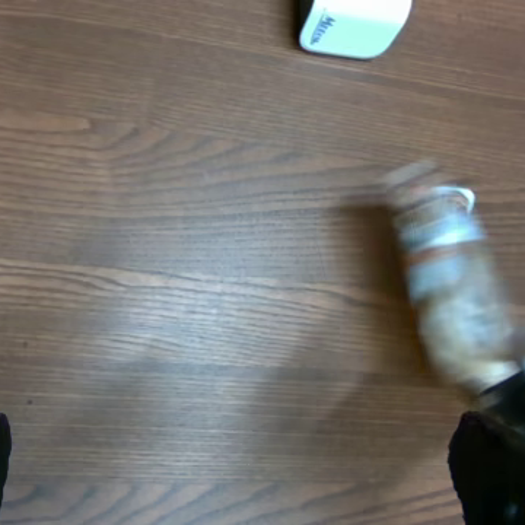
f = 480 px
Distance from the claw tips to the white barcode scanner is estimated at 417 mm.
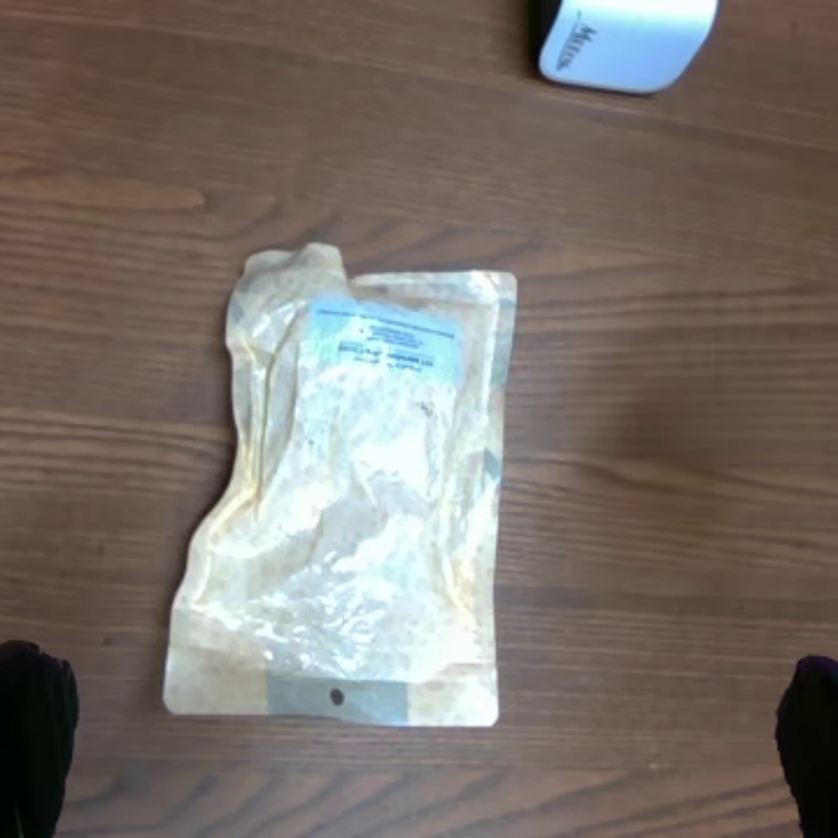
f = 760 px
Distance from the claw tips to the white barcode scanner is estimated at 417 mm.
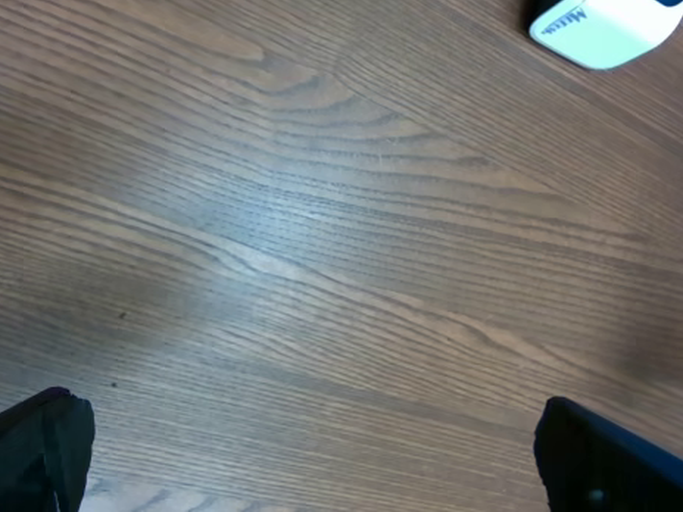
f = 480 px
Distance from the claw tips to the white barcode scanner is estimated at 368 mm.
